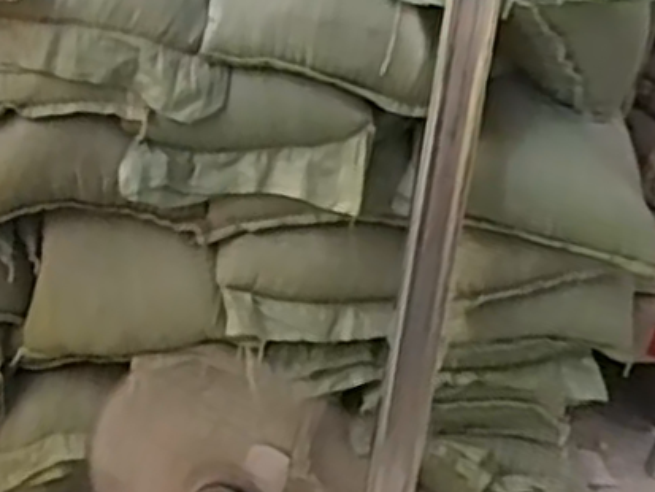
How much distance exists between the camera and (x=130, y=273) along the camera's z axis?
1069 millimetres

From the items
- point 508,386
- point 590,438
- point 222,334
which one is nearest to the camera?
point 222,334

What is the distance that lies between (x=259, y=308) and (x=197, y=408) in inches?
5.08

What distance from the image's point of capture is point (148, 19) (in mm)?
920

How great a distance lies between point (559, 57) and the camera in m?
1.03

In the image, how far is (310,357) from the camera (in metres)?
1.16

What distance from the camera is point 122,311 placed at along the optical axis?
1.07 meters

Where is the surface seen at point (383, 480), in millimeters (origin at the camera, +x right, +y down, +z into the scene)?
(54, 244, 1089)

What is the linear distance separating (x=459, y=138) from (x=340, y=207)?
0.13m

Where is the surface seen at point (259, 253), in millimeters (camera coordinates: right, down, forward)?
(-75, 8, 1099)

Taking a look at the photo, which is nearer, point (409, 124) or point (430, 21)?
point (430, 21)

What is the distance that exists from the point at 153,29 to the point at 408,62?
24.5 centimetres

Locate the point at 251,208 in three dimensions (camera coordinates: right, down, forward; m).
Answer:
(-0.081, -0.040, 1.071)

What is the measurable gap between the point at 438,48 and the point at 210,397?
442 mm

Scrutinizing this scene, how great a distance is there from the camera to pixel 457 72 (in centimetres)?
97.8

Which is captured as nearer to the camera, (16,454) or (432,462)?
(16,454)

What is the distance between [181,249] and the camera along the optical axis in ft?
3.54

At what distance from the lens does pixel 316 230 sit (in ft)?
3.68

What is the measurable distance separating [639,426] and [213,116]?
865 millimetres

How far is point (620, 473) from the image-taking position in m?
1.46

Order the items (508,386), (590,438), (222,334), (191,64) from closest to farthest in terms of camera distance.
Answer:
(191,64) < (222,334) < (508,386) < (590,438)

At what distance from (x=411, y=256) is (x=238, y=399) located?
10.09 inches
